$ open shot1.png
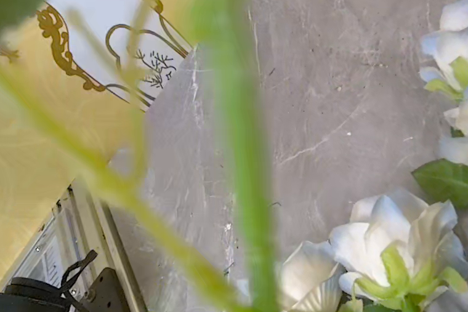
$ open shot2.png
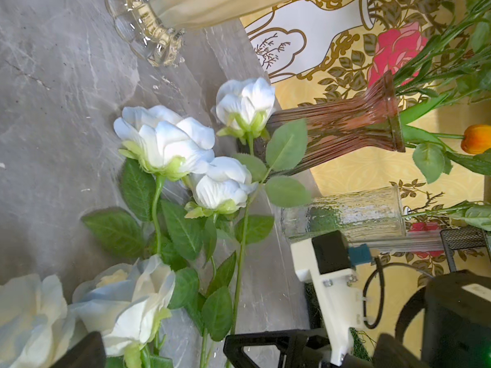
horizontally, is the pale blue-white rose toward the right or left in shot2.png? Left
